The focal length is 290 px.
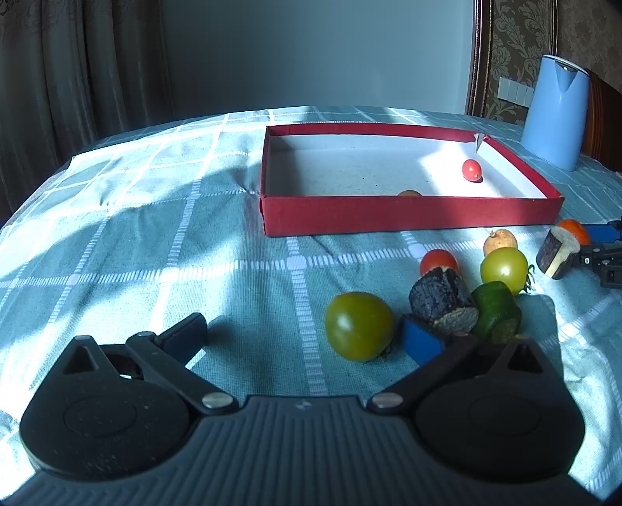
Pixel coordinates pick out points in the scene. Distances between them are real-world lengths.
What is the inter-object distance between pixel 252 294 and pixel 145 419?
12.4 centimetres

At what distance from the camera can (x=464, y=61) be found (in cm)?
80.4

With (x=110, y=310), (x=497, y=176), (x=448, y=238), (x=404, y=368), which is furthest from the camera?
(x=497, y=176)

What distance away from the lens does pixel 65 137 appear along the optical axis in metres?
0.56

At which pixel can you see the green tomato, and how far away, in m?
(359, 326), 0.124 m

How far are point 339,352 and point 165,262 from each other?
0.455ft

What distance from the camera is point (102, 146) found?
0.46m

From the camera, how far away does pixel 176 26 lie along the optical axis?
0.85m

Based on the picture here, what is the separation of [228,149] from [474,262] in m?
0.32

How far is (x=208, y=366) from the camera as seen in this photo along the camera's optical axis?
13.3cm

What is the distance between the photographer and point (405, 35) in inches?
32.23

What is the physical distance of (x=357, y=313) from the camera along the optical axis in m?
0.13

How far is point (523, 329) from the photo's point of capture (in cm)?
14.2

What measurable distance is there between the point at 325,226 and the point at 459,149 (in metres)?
0.29

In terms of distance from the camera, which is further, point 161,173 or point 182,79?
point 182,79

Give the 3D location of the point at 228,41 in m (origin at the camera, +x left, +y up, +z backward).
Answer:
(0.292, 0.806, -0.908)

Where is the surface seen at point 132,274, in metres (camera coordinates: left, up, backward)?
(0.123, -0.020, -0.184)

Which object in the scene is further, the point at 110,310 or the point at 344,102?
the point at 344,102
